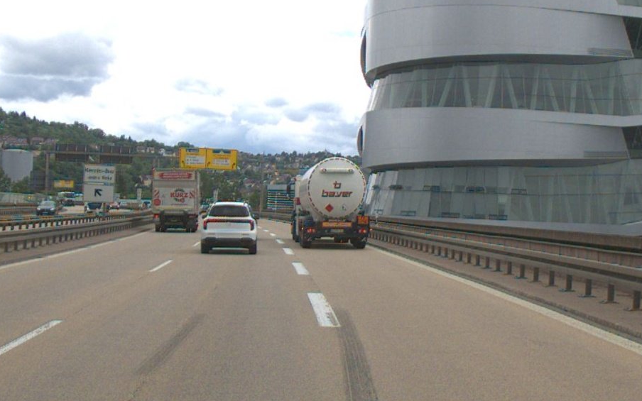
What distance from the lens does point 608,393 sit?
993cm

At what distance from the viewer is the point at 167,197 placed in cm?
6542

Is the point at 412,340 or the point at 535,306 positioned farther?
the point at 535,306

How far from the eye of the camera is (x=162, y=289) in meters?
21.3

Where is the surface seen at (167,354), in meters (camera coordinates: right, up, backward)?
(-1.62, -1.55, -12.06)

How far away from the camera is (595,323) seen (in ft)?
52.8

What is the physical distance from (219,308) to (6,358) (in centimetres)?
623

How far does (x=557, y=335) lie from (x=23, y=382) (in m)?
7.20

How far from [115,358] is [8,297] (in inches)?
301

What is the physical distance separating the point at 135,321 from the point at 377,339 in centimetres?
353

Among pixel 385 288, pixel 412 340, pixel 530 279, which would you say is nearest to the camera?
pixel 412 340

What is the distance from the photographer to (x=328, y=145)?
142ft

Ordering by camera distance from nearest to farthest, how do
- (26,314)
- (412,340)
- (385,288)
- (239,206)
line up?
(412,340) → (26,314) → (385,288) → (239,206)

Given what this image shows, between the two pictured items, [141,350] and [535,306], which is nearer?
[141,350]

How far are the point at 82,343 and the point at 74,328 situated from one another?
149 cm

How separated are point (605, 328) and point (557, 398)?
6.11m

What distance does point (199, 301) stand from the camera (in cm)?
1880

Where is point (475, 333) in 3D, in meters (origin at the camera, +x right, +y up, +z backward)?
(1.96, -1.61, -14.61)

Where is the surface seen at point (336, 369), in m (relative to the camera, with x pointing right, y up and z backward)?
(0.15, -1.56, -11.12)

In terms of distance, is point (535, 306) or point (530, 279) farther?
point (530, 279)

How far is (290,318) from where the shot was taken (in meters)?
16.3

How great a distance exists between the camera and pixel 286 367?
444 inches

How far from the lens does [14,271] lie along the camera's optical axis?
26209 millimetres
